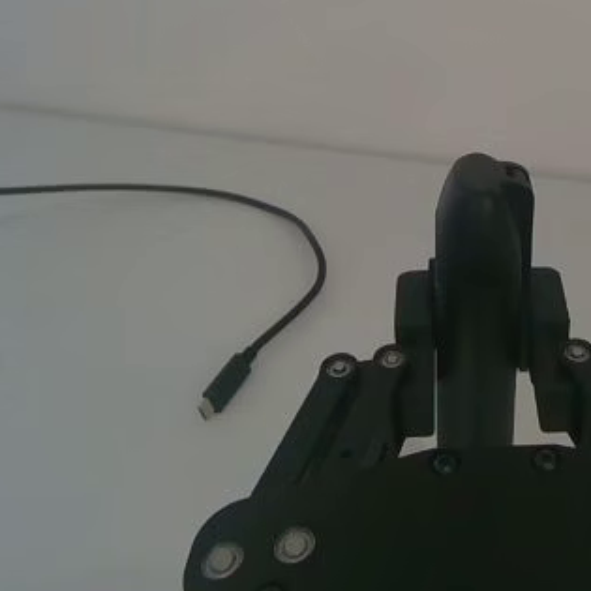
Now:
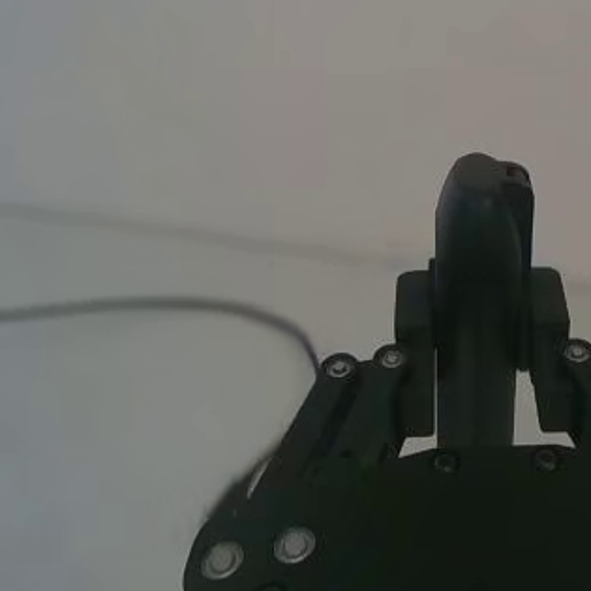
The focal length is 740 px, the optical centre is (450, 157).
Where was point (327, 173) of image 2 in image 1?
[326, 61]
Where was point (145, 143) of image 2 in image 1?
[133, 31]
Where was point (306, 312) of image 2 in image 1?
[307, 199]
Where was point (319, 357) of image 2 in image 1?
[322, 242]
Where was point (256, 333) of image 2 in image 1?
[255, 219]
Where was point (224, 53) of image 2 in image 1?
out of view
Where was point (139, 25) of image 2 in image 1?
out of view
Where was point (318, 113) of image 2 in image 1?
out of view
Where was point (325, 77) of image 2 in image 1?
out of view
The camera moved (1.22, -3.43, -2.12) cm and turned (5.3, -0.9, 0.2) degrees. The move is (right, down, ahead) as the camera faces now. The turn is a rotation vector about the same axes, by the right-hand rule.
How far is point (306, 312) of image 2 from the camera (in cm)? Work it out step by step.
In image 1: (307, 199)
Lens distortion: small
Corrected for the turn = (307, 199) rotated by (-5.3, 0.9, -0.2) degrees = (318, 268)
Disparity in y = 268 - 312 = -44 px
Pixels from centre = 268 - 157 = 111 px
Depth = (focal length · move down - pixels from centre · move ahead) / disparity = (740 · (-3.43) - 111 · (-2.12)) / (-44) = (-2538.2 - (-235.32)) / (-44) = -2302.88 / (-44) = 52.3 cm
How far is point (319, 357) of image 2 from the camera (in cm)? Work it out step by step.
In image 1: (322, 242)
Lens distortion: small
Corrected for the turn = (322, 242) rotated by (-5.3, 0.9, -0.2) degrees = (333, 312)
Disparity in y = 312 - 357 = -45 px
Pixels from centre = 312 - 157 = 155 px
Depth = (focal length · move down - pixels from centre · move ahead) / disparity = (740 · (-3.43) - 155 · (-2.12)) / (-45) = (-2538.2 - (-328.6)) / (-45) = -2209.6 / (-45) = 49.1 cm
